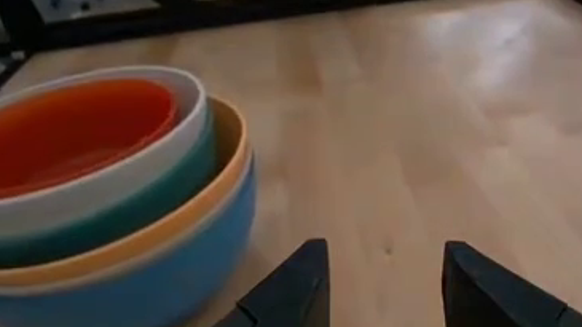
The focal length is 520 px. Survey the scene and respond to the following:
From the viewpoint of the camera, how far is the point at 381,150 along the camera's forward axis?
40.8 cm

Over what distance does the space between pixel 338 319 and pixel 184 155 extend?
0.389 ft

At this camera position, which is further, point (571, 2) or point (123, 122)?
point (571, 2)

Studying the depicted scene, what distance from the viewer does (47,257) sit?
222mm

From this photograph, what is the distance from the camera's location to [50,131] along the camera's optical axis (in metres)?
0.319

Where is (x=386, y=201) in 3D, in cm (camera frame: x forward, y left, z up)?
(35.2, -6.6, -2.6)

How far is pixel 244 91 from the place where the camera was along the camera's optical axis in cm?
53.6

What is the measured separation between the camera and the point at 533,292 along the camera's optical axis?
7.4cm

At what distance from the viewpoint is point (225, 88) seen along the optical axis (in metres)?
0.549

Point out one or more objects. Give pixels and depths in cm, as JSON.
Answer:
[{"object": "red-orange bowl", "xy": [53, 136], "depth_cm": 32.0}]

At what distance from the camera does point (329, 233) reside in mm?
333

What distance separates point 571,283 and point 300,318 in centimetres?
25.6

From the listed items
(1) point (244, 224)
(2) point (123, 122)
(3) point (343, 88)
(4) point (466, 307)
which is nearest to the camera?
(4) point (466, 307)

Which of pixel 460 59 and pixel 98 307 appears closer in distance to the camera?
pixel 98 307

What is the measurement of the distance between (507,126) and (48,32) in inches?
24.63

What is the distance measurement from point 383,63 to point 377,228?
0.273 meters

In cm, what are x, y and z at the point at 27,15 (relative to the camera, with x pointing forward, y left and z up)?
(72.2, 35.2, 19.9)

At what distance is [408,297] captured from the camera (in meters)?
0.279
